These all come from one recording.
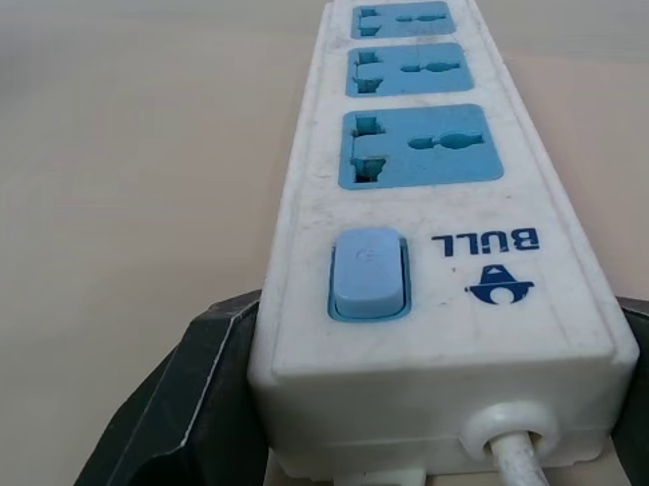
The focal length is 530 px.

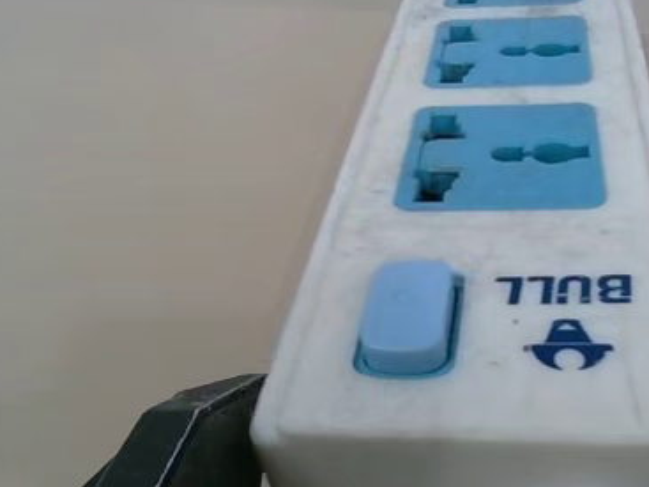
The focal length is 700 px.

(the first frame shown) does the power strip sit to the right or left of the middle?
right
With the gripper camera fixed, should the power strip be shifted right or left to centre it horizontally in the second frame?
left
